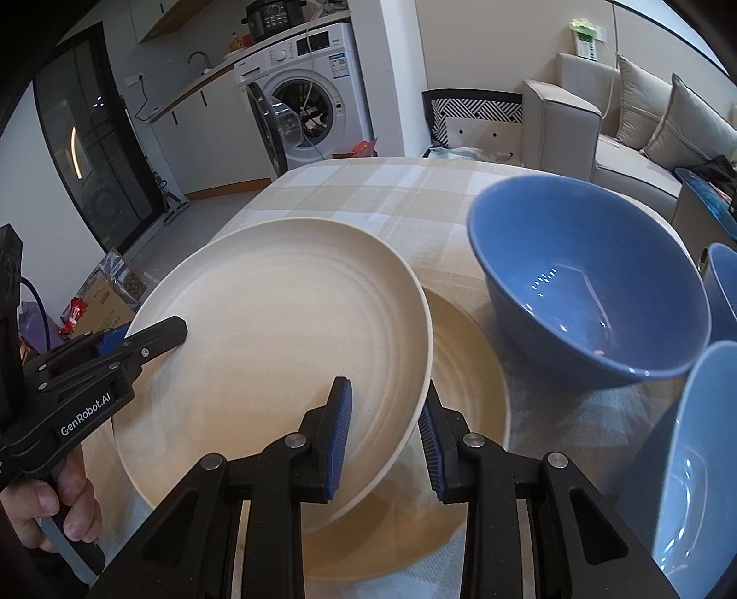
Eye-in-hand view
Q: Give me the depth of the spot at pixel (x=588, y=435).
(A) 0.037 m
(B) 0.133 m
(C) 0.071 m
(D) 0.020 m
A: B
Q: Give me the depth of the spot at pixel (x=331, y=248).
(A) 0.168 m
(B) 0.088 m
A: A
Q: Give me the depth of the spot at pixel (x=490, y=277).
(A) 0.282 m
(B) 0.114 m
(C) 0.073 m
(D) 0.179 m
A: B
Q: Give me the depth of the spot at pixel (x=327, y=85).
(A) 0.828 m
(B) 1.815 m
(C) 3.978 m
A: A
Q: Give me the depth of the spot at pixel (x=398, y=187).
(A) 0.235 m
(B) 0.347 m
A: B
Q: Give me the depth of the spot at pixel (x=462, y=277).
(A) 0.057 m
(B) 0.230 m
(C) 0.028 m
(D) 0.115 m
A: B
